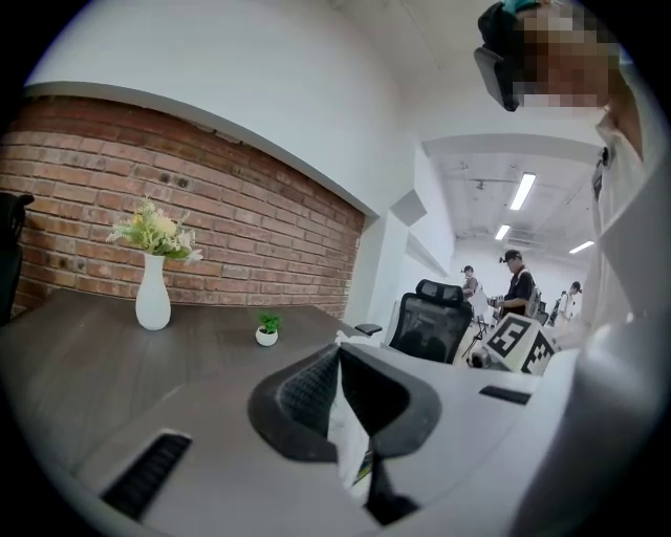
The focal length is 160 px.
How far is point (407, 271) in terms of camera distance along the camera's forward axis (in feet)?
6.698

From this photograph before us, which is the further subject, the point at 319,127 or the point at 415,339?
the point at 415,339

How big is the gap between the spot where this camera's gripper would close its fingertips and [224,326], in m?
0.508

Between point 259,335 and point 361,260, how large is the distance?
875 millimetres

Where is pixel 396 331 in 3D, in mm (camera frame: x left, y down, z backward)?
(-464, 493, -1114)

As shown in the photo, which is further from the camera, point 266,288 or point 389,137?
point 389,137

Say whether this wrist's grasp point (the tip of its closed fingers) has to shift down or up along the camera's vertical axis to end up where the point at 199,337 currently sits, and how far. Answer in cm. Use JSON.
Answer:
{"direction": "down", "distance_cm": 13.8}

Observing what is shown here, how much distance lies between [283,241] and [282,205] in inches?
6.94

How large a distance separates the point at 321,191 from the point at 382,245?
52.4 centimetres

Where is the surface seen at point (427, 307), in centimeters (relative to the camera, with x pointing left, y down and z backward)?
(-67.6, 30.0, -105.9)

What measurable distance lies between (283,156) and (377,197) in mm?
667

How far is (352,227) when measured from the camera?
1088 millimetres

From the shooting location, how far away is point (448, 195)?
115.99 inches

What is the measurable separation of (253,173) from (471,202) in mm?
4311

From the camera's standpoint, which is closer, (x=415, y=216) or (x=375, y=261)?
(x=375, y=261)

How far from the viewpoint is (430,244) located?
2.086m

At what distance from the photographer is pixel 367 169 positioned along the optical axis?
0.887m

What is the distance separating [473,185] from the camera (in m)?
2.292

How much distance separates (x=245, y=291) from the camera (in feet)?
2.099

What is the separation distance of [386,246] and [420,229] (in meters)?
0.918

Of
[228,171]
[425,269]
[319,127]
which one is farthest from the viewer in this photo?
[425,269]

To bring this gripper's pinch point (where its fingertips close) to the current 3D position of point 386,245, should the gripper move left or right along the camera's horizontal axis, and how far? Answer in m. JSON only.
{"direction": "right", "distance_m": 0.345}

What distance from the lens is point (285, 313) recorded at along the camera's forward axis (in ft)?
2.284

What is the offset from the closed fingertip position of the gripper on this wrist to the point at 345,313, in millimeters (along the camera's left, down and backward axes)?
(-64, 294, -1063)

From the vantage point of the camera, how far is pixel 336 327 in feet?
2.197

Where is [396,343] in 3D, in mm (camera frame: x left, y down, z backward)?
(-456, 572, -1078)

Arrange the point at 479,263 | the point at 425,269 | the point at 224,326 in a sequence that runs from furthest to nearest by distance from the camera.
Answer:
1. the point at 479,263
2. the point at 425,269
3. the point at 224,326
